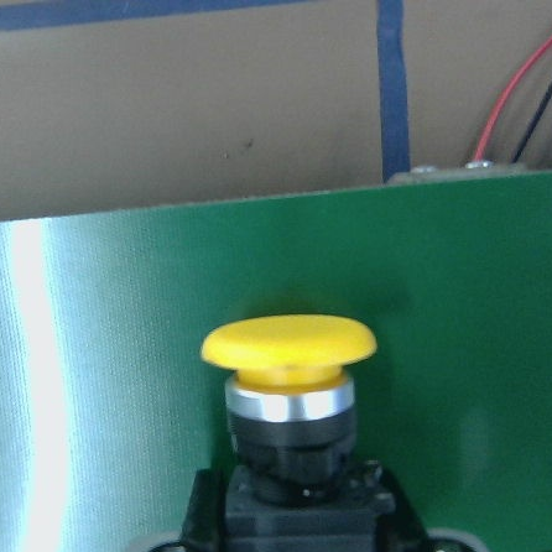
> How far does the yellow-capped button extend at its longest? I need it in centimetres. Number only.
4.3
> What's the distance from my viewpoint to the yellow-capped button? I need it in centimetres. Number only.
13.1
